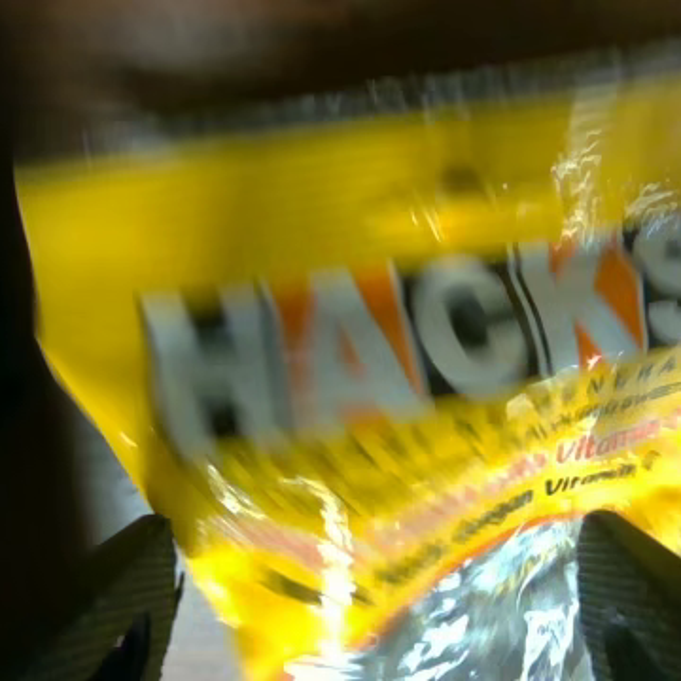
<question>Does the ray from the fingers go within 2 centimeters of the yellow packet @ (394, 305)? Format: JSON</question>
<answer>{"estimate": false}</answer>
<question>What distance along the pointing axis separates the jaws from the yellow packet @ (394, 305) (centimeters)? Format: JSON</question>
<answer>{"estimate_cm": 0.8}</answer>
